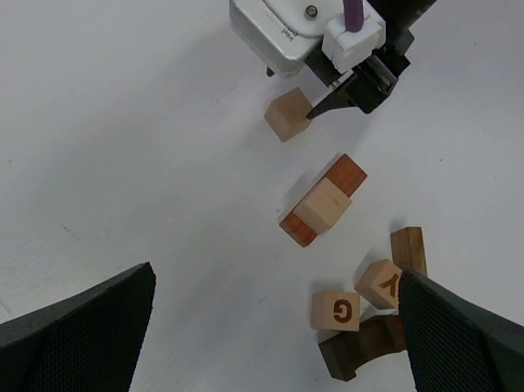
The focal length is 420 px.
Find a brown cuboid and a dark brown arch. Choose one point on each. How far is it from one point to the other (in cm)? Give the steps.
Brown cuboid: pixel (408, 249), depth ≈ 36.3 cm
Dark brown arch: pixel (362, 348), depth ≈ 34.4 cm
Difference across the image ≈ 9.0 cm
Depth difference = 36.3 − 34.4 = 1.9 cm
Straight-line distance = √(difference across the image² + depth difference²) = √(9.0² + 1.9²) = 9.2 cm
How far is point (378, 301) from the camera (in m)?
0.354
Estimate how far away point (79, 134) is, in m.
0.330
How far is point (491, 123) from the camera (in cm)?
46.2
